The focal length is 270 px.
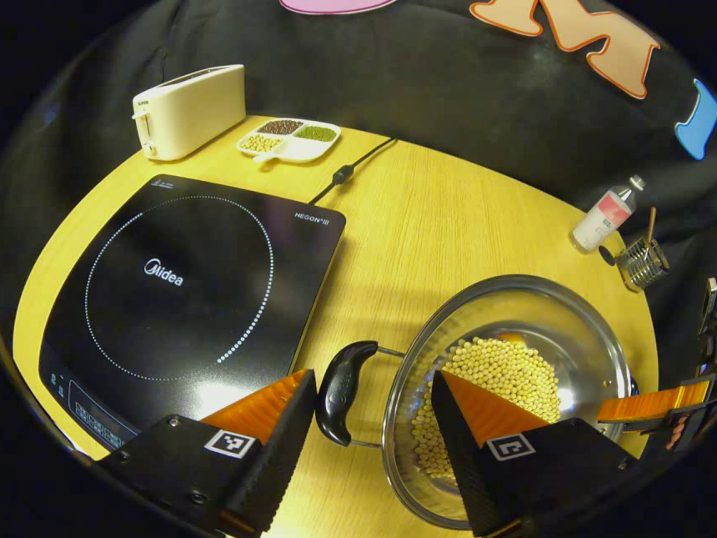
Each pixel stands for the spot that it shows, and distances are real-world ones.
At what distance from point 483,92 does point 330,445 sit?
22.82 inches

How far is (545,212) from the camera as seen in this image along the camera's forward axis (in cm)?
40.4

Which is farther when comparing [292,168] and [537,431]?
[292,168]

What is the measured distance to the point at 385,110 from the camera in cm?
41.3

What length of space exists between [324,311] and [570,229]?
47.8 cm

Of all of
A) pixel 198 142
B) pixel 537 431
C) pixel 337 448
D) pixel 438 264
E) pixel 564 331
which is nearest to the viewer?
pixel 537 431

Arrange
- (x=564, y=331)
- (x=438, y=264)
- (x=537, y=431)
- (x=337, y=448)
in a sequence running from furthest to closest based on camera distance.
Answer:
(x=438, y=264) > (x=564, y=331) > (x=337, y=448) > (x=537, y=431)

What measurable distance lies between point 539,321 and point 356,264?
0.659ft

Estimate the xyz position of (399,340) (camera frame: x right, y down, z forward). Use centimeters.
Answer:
(3.8, 7.6, 23.7)

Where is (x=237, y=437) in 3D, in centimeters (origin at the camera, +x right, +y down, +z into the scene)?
(-4.3, 6.5, 6.7)

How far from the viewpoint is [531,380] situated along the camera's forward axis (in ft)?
0.645

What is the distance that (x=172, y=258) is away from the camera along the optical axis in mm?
193

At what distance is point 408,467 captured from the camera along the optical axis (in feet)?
0.463

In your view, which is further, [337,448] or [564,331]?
[564,331]

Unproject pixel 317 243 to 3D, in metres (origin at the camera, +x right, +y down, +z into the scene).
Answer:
(-0.037, -0.026, 0.233)

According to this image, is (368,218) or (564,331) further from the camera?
(368,218)

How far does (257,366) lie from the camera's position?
0.162m

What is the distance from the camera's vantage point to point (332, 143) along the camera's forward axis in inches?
15.80

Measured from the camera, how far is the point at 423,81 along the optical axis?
0.340 meters

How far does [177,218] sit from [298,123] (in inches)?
13.54

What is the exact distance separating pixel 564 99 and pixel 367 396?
59.1 cm

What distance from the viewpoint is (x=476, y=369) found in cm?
20.2

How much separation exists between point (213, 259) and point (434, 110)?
446 millimetres
